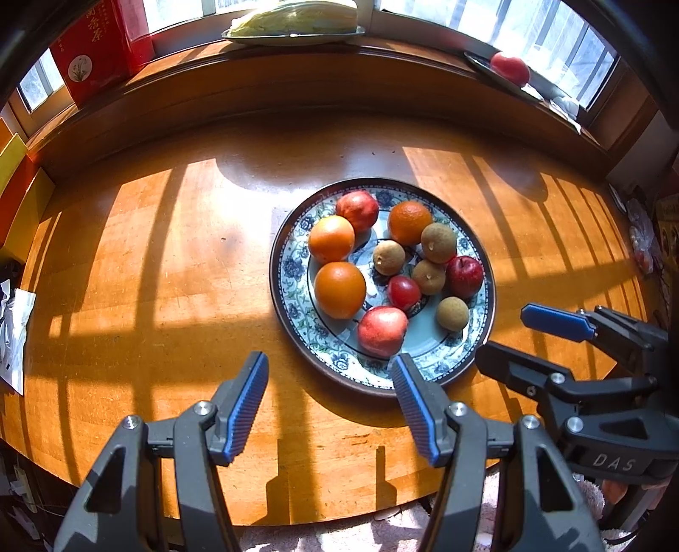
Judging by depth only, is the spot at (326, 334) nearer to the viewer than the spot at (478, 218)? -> Yes
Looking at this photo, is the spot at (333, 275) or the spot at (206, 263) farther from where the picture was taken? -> The spot at (206, 263)
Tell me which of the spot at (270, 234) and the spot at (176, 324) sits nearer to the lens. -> The spot at (176, 324)
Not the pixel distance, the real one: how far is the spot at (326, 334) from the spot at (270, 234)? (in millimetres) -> About 95 mm
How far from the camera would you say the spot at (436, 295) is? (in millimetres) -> About 191 mm
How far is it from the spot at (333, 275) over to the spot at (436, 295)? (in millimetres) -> About 88 mm
